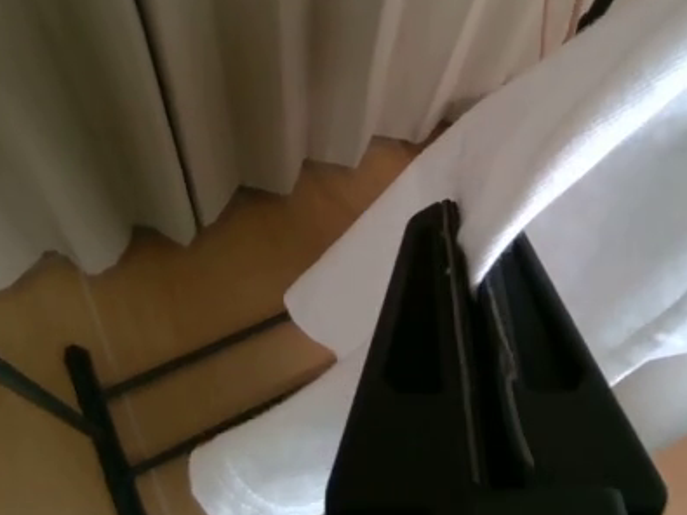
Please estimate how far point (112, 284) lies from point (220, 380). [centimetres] Approx. 32.4 cm.
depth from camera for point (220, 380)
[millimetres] Approx. 1218 mm.
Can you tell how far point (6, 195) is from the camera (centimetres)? Approx. 109.1 cm.
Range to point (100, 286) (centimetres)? Approx. 129.9 cm.
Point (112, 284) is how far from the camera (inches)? Approx. 51.3 in.
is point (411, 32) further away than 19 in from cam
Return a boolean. True
